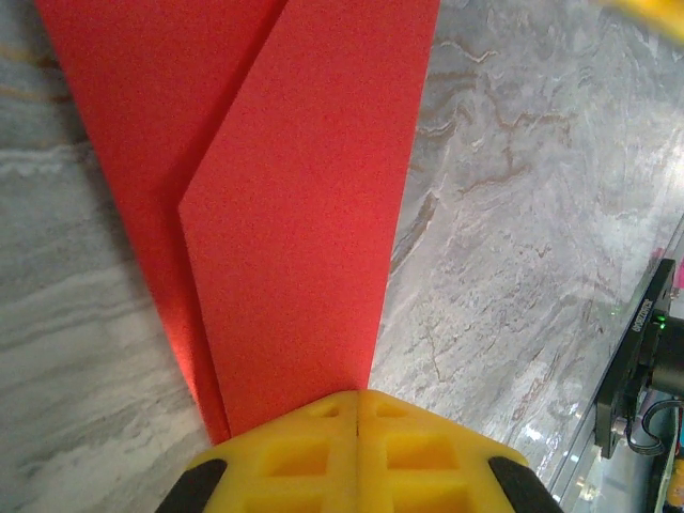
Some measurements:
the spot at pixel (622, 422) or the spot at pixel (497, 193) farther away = the spot at pixel (622, 422)
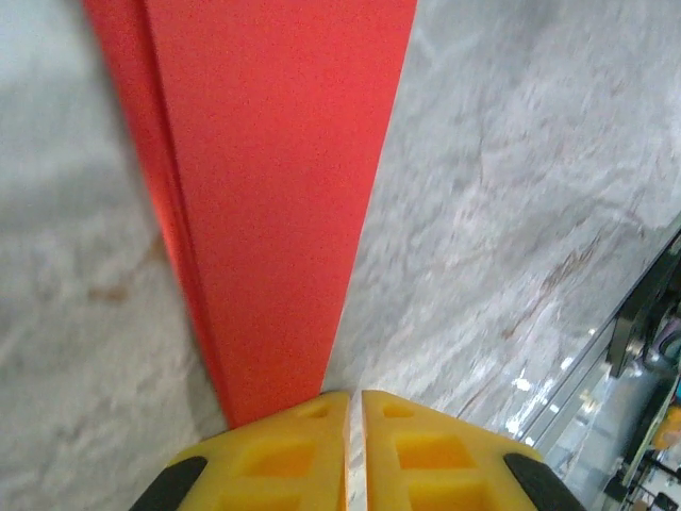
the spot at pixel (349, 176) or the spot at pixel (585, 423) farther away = the spot at pixel (585, 423)
